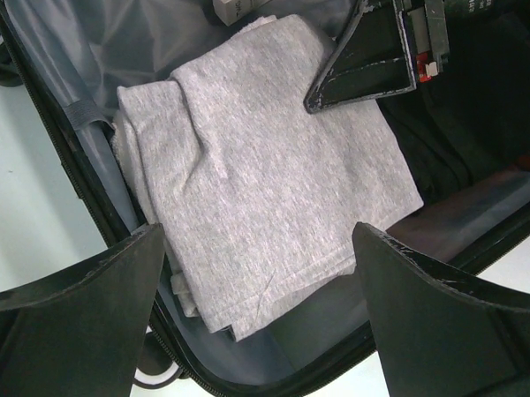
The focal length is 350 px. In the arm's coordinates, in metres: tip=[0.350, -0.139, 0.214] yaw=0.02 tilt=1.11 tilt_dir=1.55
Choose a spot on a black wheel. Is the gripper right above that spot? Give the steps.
Black wheel: pixel (158, 370)
Where the gripper would land: (244, 244)
Error right in the image ~ -0.066 m
Error up in the image ~ -0.096 m
Image right, in the arm's axes = (cos(yaw), sin(yaw)) = (cos(0.02), sin(0.02)) = (1.000, 0.020)
Image up, in the arm's axes = (-sin(yaw), cos(yaw)) = (-0.020, 1.000)
Move = error right * image right + error up * image up = -0.066 * (1.000, 0.020) + (-0.096) * (-0.020, 1.000) = (-0.064, -0.097) m
Target = tip + move = (0.350, -0.139) + (-0.064, -0.097) = (0.286, -0.236) m
Distance to move = sqrt((-0.064)**2 + (-0.097)**2) = 0.116 m
Lined up (within 0.02 m)? 0.116 >= 0.02, so no
